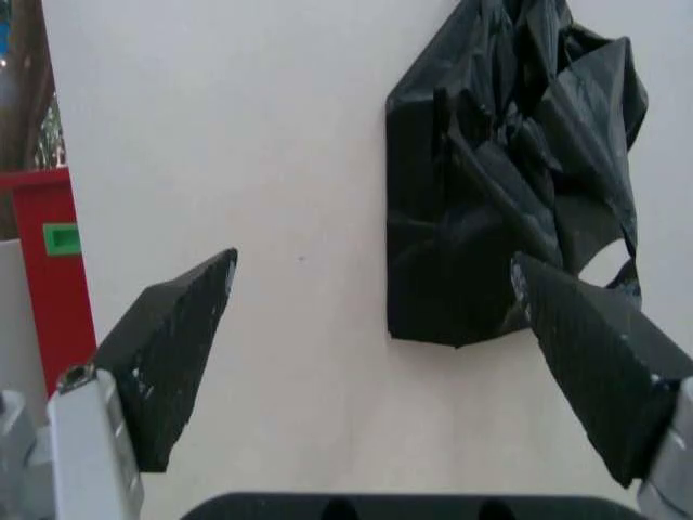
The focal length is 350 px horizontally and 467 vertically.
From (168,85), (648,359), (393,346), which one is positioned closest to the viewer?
(648,359)

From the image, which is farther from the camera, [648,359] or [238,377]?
[238,377]

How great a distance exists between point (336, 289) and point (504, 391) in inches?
11.62

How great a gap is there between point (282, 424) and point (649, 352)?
0.49 meters

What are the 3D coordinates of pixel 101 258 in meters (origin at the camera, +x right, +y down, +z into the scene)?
(-0.309, -0.005, 0.446)

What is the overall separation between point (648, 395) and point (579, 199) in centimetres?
30.2

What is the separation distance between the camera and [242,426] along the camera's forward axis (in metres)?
0.50

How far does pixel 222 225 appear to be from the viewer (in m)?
0.46

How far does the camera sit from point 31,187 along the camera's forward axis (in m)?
0.55

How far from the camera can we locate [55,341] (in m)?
0.59

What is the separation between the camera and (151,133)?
0.43 meters

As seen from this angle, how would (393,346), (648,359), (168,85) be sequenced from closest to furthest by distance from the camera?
(648,359) → (168,85) → (393,346)

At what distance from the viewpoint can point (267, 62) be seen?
0.43 metres

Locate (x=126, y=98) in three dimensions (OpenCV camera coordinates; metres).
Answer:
(-0.258, -0.148, 0.415)

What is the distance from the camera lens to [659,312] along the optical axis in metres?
0.55

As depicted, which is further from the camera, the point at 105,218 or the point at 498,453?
the point at 498,453

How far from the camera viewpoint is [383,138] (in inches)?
18.19

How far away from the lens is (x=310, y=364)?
50.3cm

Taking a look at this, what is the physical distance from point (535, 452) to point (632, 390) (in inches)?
23.51

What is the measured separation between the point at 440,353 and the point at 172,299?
484 millimetres

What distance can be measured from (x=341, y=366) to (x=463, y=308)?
182 millimetres

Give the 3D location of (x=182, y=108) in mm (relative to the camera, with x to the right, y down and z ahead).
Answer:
(-195, -141, 425)

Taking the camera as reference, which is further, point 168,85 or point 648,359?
point 168,85
